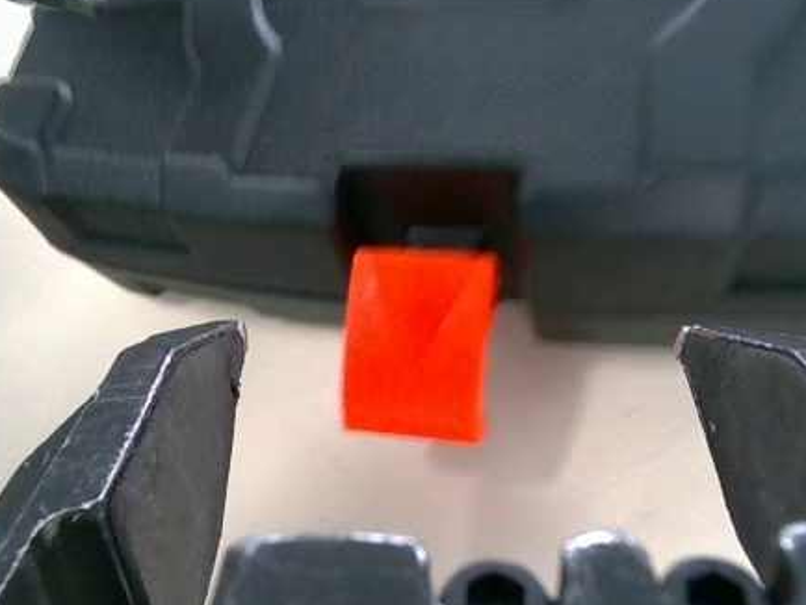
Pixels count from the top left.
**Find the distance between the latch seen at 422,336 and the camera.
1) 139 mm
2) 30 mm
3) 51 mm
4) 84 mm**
1

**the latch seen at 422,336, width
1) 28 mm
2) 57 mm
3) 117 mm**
1

